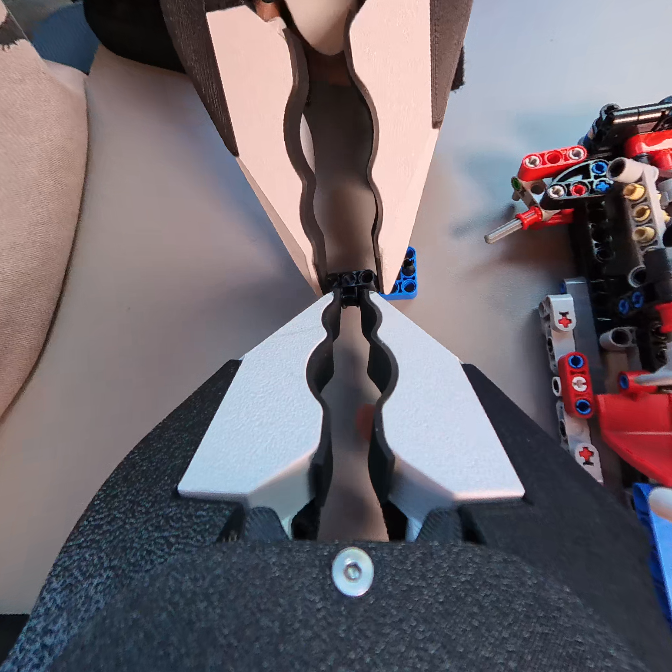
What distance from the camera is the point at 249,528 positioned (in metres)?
0.06

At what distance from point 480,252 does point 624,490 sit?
0.11 m

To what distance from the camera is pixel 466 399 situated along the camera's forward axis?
8.2cm

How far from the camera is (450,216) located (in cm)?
16.5

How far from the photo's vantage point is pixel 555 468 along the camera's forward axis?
66mm

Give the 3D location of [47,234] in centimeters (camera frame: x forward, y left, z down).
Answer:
(20.9, 16.3, -5.9)

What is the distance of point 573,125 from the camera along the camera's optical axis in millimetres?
158

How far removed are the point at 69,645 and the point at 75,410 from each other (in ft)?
0.59

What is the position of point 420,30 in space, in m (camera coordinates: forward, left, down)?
(0.102, -0.026, -0.093)

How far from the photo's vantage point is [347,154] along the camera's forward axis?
0.19 metres

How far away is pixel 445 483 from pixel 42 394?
0.743ft

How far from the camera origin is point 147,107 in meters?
0.23

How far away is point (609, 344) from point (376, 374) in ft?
0.29

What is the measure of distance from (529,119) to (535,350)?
115mm

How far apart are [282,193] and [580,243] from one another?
0.12 meters

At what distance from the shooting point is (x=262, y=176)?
12.8cm

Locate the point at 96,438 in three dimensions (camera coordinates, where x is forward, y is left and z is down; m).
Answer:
(0.189, 0.121, 0.052)

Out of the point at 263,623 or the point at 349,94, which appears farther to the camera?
the point at 349,94

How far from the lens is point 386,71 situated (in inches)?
4.25
